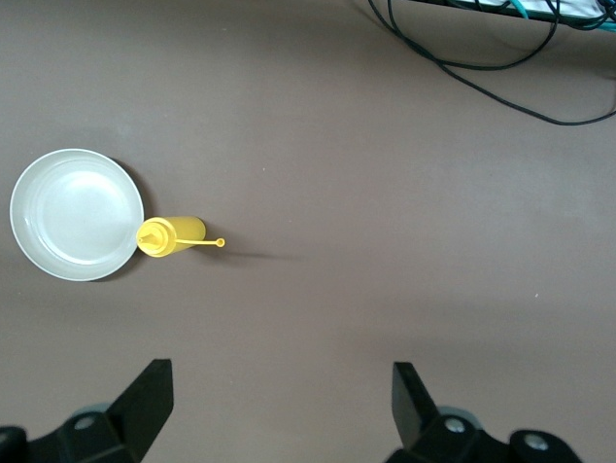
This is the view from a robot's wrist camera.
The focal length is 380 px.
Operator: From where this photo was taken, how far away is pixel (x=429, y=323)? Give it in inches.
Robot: About 23.6 in.
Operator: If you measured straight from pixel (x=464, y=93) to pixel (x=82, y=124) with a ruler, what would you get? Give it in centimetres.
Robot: The distance is about 59.2 cm.
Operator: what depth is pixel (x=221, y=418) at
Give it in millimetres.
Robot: About 609 mm.
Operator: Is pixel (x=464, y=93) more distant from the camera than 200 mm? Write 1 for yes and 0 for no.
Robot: 1
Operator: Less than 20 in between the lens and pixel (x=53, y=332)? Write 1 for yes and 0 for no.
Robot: 0
